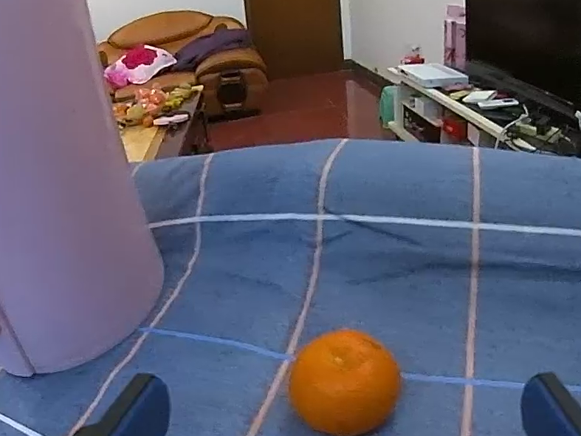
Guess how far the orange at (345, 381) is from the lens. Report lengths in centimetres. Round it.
around 17 centimetres
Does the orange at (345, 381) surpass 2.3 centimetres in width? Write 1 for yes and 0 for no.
1
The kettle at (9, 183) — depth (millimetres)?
around 167 millimetres
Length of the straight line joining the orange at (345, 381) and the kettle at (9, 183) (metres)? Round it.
around 0.18 metres
